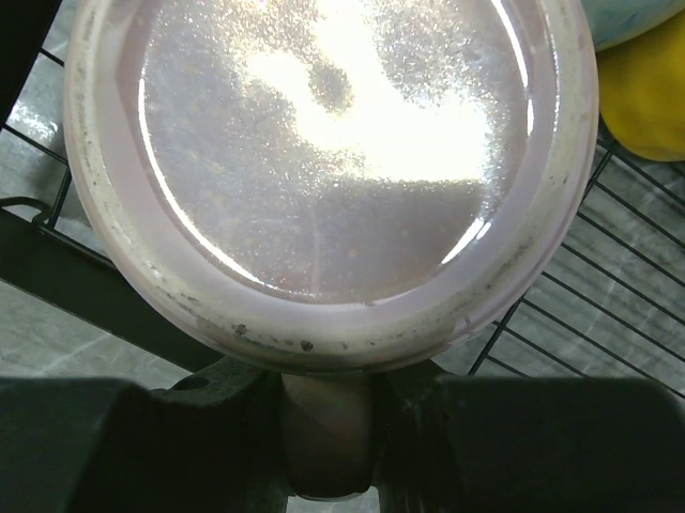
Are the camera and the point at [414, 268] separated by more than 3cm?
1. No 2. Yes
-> 2.
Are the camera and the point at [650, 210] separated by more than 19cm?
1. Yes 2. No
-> 1.
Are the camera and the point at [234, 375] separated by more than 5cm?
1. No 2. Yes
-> 2.
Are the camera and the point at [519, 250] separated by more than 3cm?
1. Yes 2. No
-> 1.
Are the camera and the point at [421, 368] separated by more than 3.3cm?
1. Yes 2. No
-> 1.
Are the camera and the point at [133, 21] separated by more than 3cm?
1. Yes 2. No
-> 1.
